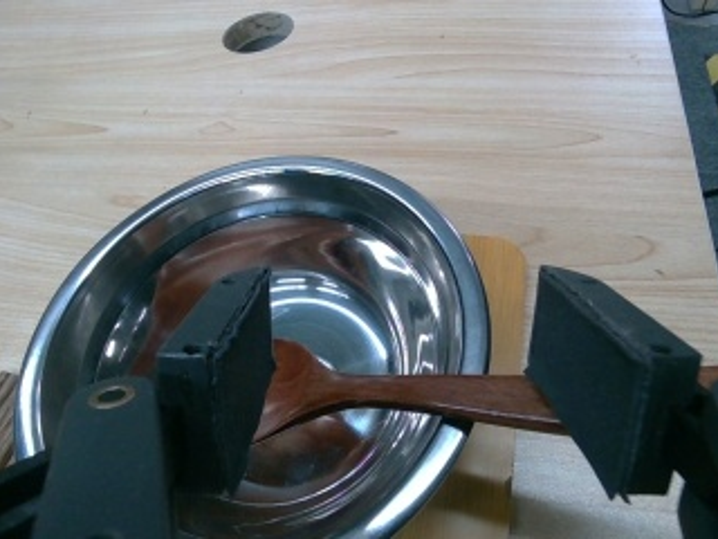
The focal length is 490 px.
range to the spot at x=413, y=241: 0.158 m
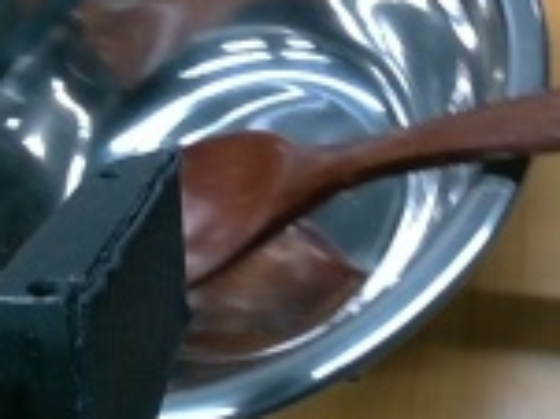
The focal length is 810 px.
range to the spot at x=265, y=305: 0.176 m
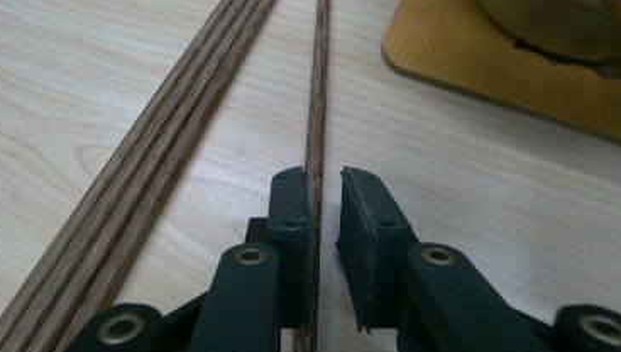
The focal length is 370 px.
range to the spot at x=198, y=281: 0.113 m
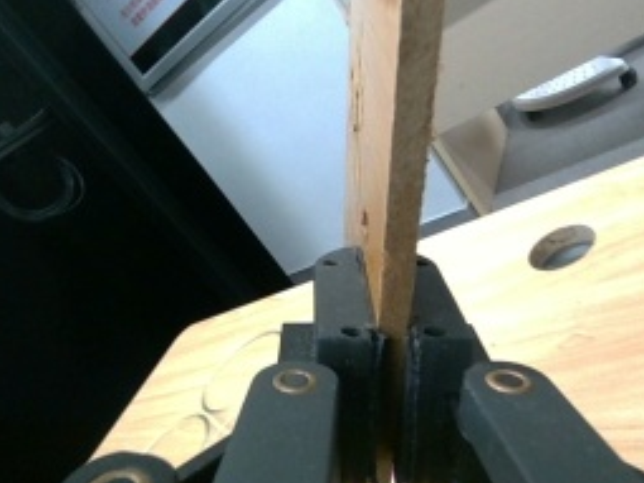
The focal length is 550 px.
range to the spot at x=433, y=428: 0.081 m
